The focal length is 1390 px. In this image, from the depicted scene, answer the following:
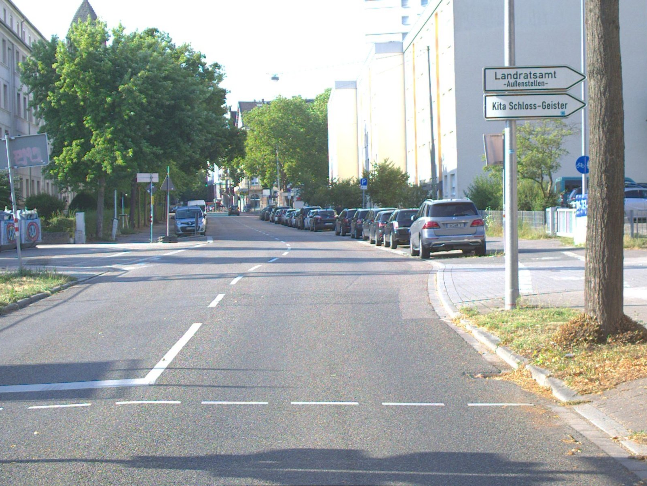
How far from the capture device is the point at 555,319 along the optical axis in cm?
1657

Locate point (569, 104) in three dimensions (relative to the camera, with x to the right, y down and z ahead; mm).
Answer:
(3351, -1862, 18866)

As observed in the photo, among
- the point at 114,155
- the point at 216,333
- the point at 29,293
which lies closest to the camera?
the point at 216,333

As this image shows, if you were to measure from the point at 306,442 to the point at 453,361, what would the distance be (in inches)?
191

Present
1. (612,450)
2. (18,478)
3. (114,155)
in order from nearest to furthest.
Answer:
1. (18,478)
2. (612,450)
3. (114,155)

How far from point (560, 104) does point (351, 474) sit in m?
11.6

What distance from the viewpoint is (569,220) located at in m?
52.1

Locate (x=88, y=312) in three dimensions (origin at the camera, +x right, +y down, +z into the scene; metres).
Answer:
(-3.59, 1.04, 21.12)

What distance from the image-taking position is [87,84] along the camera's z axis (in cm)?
6774

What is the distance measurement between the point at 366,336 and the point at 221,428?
21.8 feet

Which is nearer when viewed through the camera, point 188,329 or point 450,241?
point 188,329

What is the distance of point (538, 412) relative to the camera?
1071cm

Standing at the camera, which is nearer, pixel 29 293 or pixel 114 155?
pixel 29 293

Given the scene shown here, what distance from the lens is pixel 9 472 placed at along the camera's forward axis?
323 inches

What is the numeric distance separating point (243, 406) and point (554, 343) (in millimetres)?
4238

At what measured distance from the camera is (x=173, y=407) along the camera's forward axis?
35.3 ft

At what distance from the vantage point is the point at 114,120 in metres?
68.2

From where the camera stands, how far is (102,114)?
220ft

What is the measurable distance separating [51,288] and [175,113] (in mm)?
44082

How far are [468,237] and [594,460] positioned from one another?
3190 centimetres

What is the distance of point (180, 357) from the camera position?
14176mm

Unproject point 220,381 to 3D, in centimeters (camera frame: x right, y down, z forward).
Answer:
(-91, 122, 1232)
